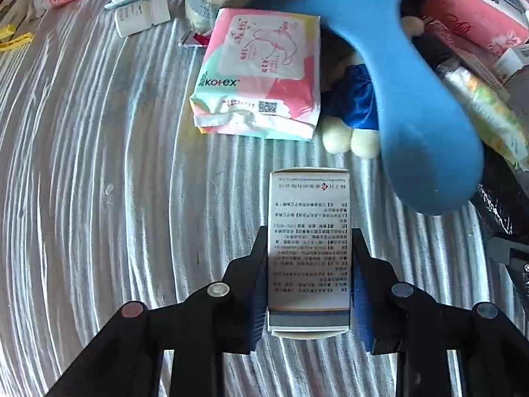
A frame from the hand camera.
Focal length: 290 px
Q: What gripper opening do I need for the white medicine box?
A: 31 millimeters
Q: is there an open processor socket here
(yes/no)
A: no
